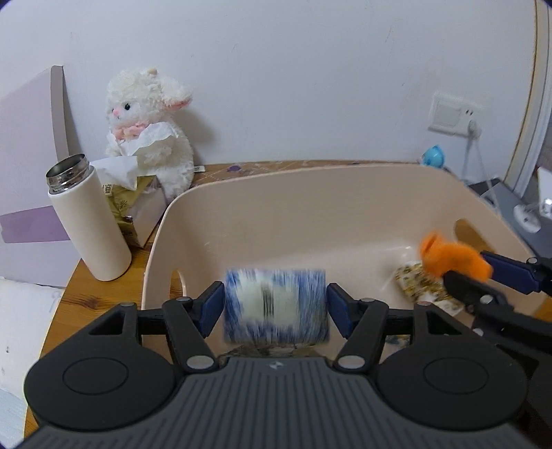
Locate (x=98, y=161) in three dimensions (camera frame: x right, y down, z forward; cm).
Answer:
(-24.6, -8.8, 28.5)

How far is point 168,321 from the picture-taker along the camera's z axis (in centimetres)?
8.1

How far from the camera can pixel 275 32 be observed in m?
0.355

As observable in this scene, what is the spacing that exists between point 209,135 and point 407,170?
0.373 meters

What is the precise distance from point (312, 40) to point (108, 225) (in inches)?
17.05

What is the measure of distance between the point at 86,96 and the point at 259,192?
0.465m

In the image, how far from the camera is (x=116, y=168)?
11.68 inches

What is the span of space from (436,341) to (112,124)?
1.499ft

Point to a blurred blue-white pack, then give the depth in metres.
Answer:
(275, 305), 0.131 metres

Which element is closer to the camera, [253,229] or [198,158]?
[253,229]

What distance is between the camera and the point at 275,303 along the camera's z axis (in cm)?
13.1

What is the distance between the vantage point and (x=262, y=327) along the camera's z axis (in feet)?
0.418

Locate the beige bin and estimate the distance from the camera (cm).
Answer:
(262, 180), 23.0 cm

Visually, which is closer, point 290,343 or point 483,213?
point 290,343

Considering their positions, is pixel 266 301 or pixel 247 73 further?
pixel 247 73

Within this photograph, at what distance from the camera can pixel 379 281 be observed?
0.907ft

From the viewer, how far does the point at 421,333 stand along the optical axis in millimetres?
70

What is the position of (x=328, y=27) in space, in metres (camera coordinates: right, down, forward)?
(0.092, -0.352, 0.348)

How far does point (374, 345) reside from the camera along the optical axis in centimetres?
6.7
